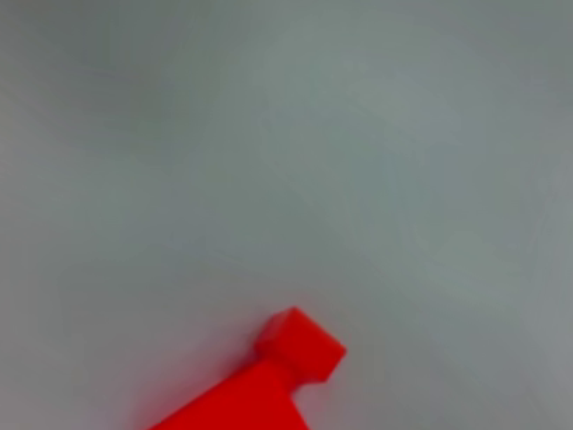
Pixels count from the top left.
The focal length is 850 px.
I'd like the distance from the camera to the surface at column 173, row 244. No need to be exact.
Answer: 20 centimetres.
If I'm looking through this camera, how far away is the surface at column 412, row 133? No need to be exact.
Answer: 22 centimetres.
delta depth the surface at column 370, row 272 vs the surface at column 69, row 395? No need to be exact.
Answer: 3 centimetres.
